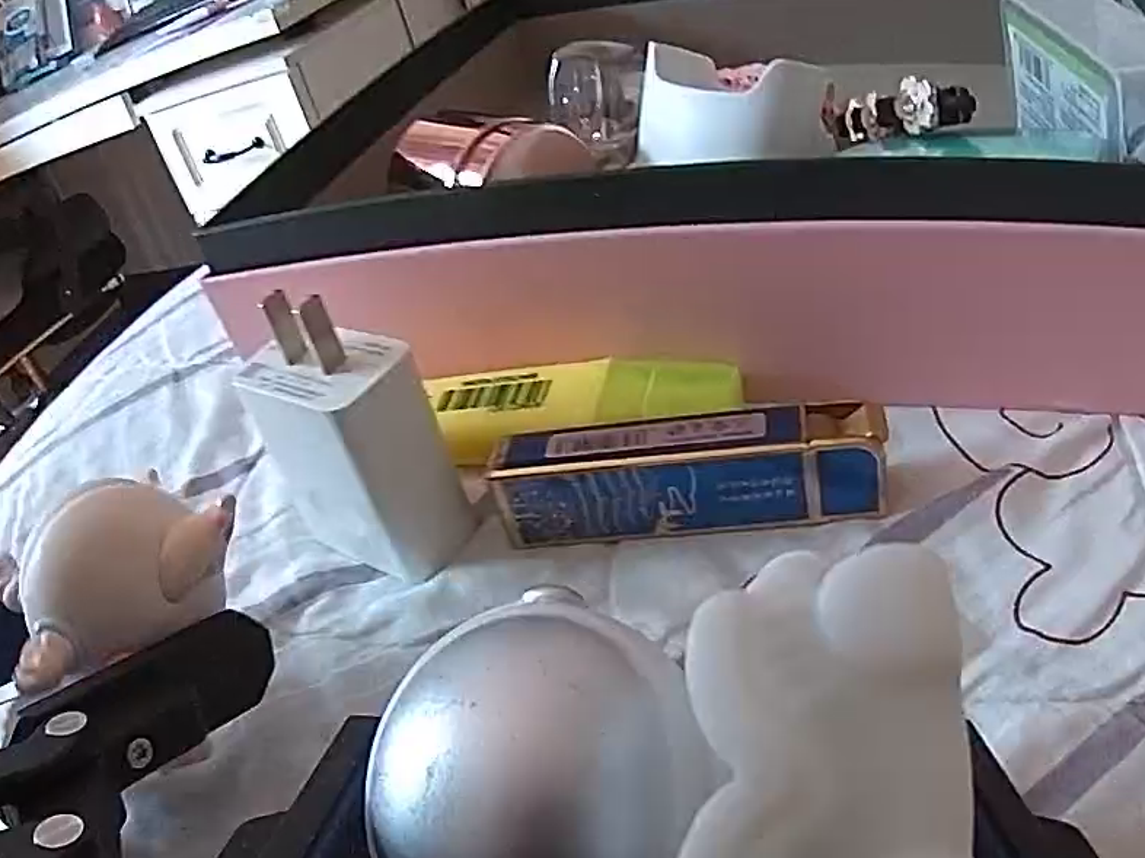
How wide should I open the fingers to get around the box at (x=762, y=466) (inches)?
0.9
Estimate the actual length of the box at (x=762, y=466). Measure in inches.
3.1
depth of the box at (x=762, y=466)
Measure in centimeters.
17.2
